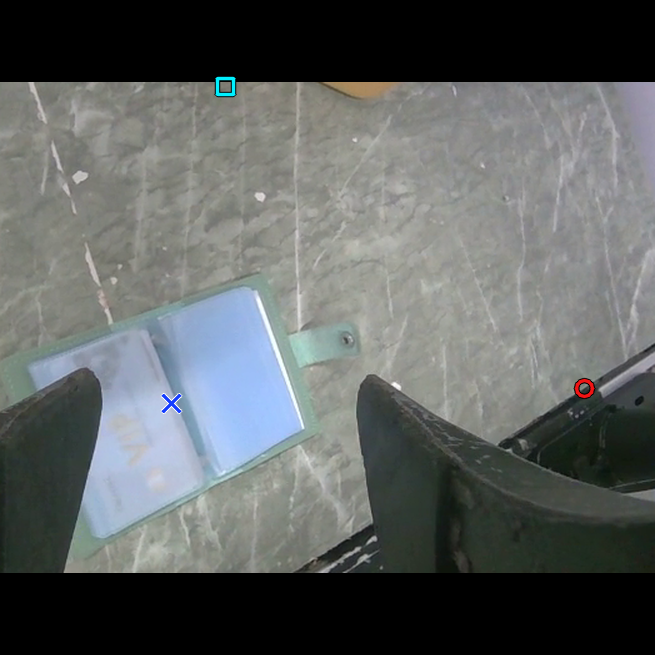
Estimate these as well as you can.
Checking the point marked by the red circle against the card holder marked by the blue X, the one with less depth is the card holder marked by the blue X.
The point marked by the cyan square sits 34.1 cm from the camera.
